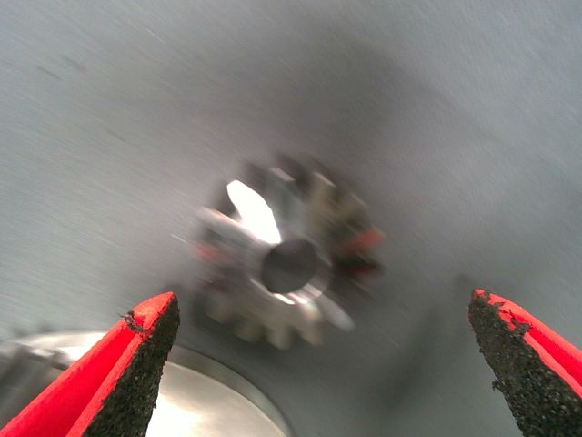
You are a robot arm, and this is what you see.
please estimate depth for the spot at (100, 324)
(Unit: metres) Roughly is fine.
I'd say 0.10 m.

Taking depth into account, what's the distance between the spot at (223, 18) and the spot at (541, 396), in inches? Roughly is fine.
That's roughly 4 in.

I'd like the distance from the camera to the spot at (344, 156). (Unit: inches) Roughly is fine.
4 in or so.

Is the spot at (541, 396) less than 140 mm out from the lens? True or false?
True.

